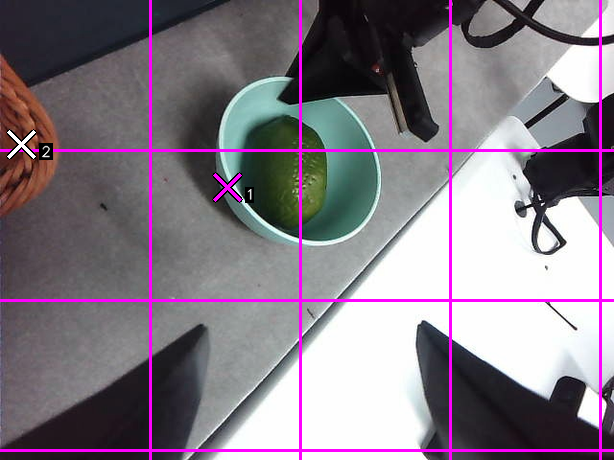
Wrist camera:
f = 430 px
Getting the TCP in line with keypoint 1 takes 5.4 centimetres left and 0.3 centimetres up.
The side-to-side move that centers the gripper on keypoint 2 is 14.1 centimetres left.
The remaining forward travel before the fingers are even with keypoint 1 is 15.3 centimetres.
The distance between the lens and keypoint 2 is 20.9 centimetres.
